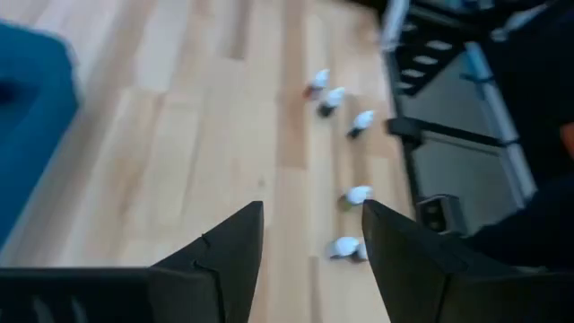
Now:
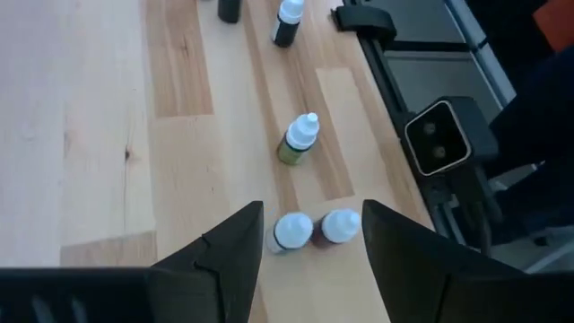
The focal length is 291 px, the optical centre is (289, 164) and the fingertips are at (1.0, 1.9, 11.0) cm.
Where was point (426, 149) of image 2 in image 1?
[427, 221]
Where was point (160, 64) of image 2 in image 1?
[282, 135]
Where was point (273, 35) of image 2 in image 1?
[348, 131]
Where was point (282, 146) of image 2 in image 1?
[342, 199]
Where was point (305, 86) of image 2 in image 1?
[360, 165]
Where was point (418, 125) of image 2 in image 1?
[424, 206]
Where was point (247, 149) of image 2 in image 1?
[322, 196]
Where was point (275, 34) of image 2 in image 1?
[349, 131]
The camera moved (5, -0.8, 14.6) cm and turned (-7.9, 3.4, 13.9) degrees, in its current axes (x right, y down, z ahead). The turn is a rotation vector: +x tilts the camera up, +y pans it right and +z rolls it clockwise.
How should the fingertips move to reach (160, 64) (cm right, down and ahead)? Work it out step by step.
Match in image 1: (282, 135)
Lens distortion: small
Corrected for the turn = (282, 135) rotated by (7.9, -3.4, -13.9) degrees = (253, 99)
Shift in x = 253 - 160 = 93 px
Pixels from centre = 253 - 289 = -36 px
Depth = (focal length × move right - pixels from centre × move ahead) / shift = (291 × 5 - (-36) × 14.6) / 93 = (1455 - (-525.6)) / 93 = 1980.6 / 93 = 21.3 cm
Right of the camera = (x - centre x) × depth / focal length = (160 - 289) × 21.3 / 291 = -9.4 cm
Down from the camera = (y - centre y) × depth / focal length = (64 - 164) × 21.3 / 291 = -7.3 cm
From the fingertips = (right, down, depth) - fingertips = (-9.4, -7.3, 21.3) - (1.0, 1.9, 11.0) = (-10.4, -9.2, 10.3) cm
Between the fingers? no
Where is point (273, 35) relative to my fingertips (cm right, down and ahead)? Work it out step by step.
Match in image 1: (348, 131)
Lens distortion: small
Corrected for the turn = (348, 131) rotated by (7.9, -3.4, -13.9) degrees = (317, 79)
Shift in x = 317 - 273 = 44 px
Pixels from centre = 317 - 289 = 28 px
Depth = (focal length × move right - pixels from centre × move ahead) / shift = (291 × 5 - 28 × 14.6) / 44 = (1455 - 408.8) / 44 = 1046.2 / 44 = 23.8 cm
Right of the camera = (x - centre x) × depth / focal length = (273 - 289) × 23.8 / 291 = -1.3 cm
Down from the camera = (y - centre y) × depth / focal length = (35 - 164) × 23.8 / 291 = -10.6 cm
From the fingertips = (right, down, depth) - fingertips = (-1.3, -10.6, 23.8) - (1.0, 1.9, 11.0) = (-2.3, -12.5, 12.8) cm
Between the fingers? no
